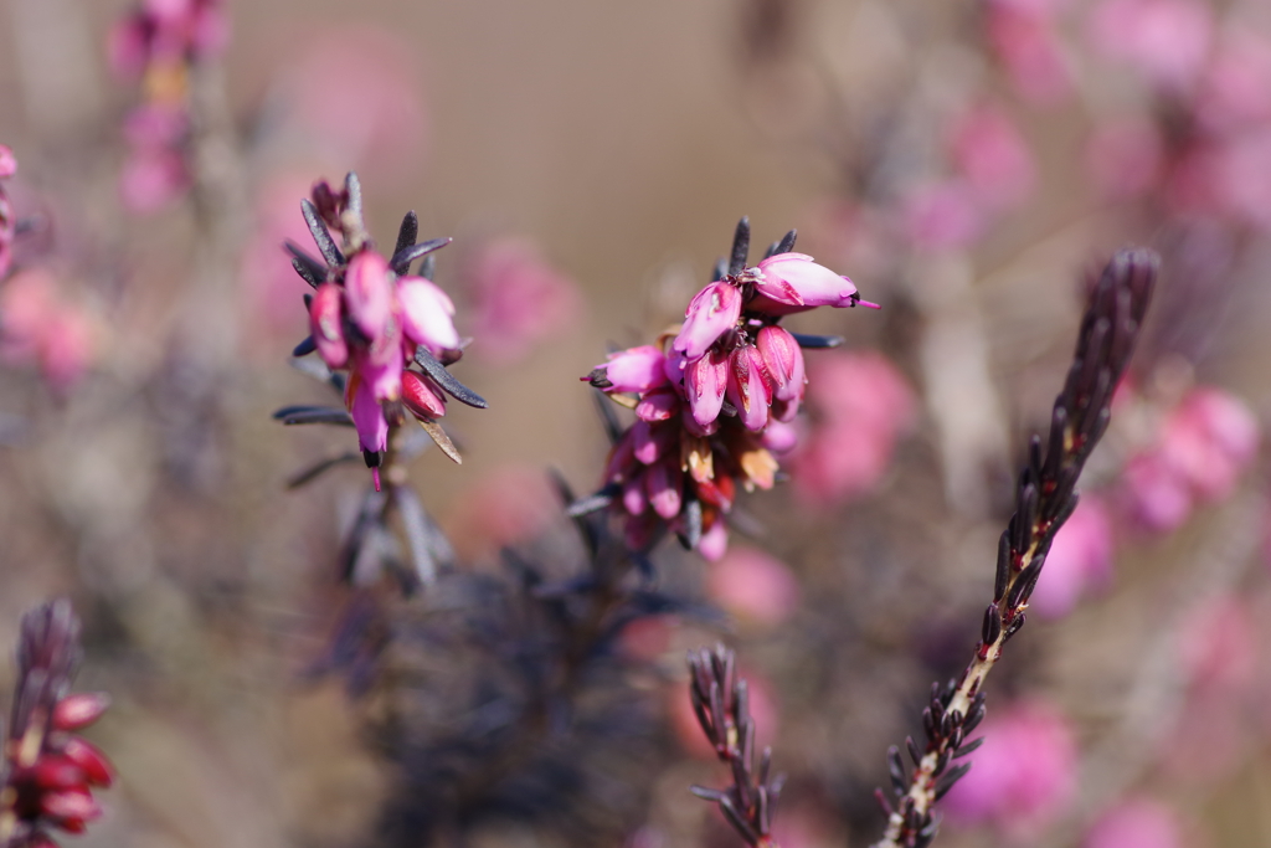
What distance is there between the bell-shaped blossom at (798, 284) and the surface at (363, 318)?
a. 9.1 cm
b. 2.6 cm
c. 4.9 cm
b
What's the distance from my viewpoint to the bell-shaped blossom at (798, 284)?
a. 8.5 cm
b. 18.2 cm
a
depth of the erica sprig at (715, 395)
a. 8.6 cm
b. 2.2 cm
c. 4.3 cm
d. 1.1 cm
a
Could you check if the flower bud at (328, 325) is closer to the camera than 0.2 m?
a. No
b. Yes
b
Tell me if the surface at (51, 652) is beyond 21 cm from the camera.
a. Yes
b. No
b
